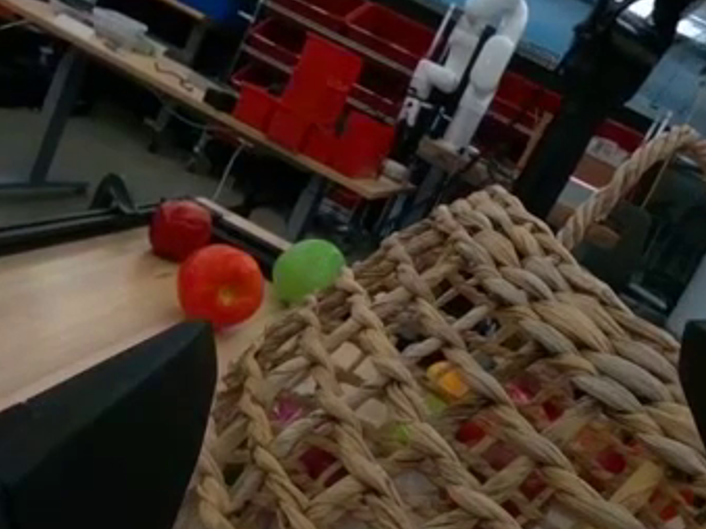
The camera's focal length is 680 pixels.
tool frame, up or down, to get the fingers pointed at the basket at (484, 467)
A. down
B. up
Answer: A
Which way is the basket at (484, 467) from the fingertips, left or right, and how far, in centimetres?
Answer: 1.1 centimetres to the right
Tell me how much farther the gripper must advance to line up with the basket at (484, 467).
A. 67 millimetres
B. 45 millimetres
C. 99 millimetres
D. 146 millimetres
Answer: B
